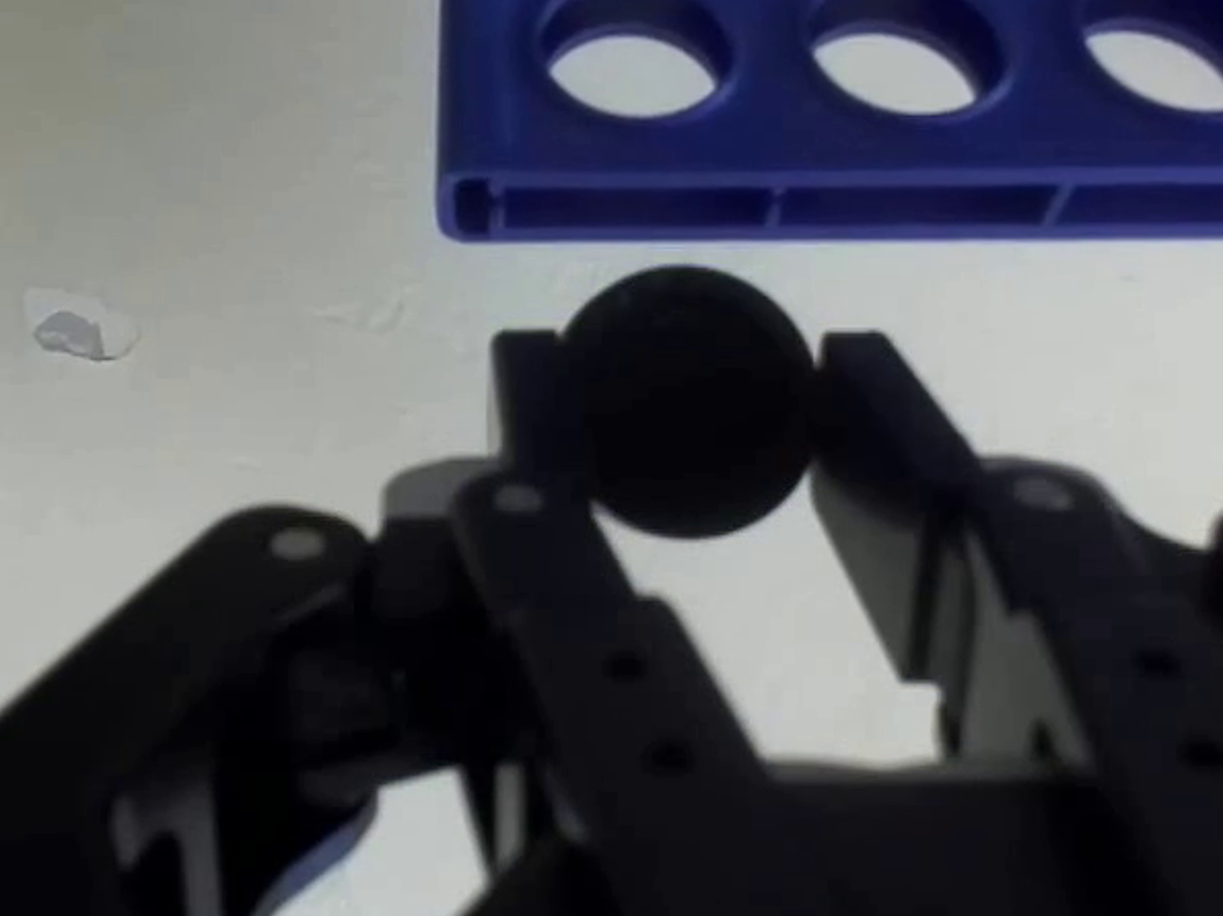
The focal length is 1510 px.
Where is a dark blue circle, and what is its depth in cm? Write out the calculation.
Pixel: (688, 406)
Opposite edges: (670, 265), (718, 535)
Apparent size = sqrt((718 - 670)^2 + (535 - 265)^2) = 274 px
Actual size ≈ 3.0 cm
Distance = focal length * actual size / apparent size = 1510 * 3.0 / 274 = 16.5 cm
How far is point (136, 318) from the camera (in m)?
0.285
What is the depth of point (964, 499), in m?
0.128
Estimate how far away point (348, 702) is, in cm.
11.8
